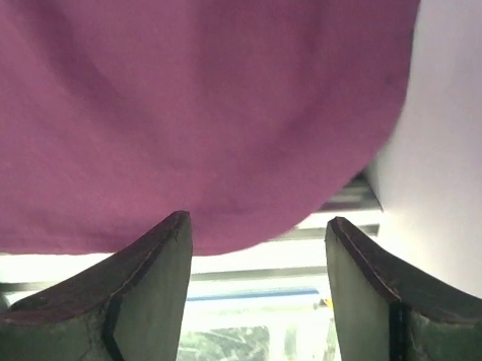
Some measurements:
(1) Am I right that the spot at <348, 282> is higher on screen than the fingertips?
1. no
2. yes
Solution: 1
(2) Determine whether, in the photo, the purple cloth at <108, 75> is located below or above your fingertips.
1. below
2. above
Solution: 2
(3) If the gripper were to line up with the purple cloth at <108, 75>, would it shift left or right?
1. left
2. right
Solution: 1
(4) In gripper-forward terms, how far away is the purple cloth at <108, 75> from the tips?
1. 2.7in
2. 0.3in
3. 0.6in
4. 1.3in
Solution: 1
